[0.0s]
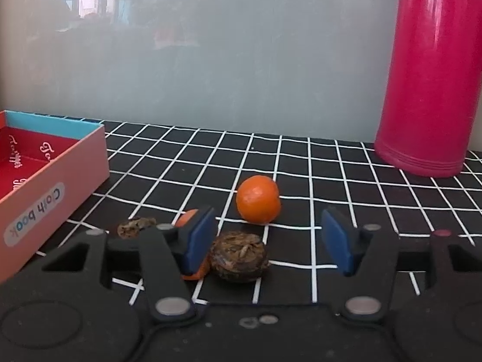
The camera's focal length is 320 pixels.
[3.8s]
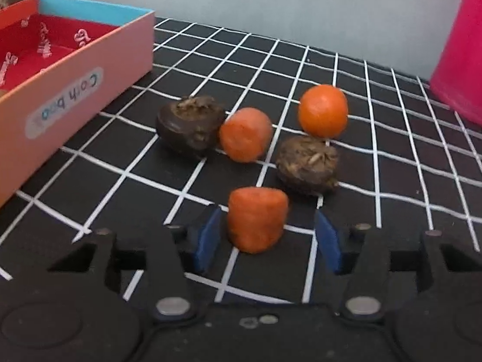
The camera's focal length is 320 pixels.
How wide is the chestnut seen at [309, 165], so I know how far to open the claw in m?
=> Around 0.037 m
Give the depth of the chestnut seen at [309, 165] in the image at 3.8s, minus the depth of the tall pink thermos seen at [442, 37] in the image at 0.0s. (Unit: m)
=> -0.146 m
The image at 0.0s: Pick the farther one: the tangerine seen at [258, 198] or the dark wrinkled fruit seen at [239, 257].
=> The tangerine
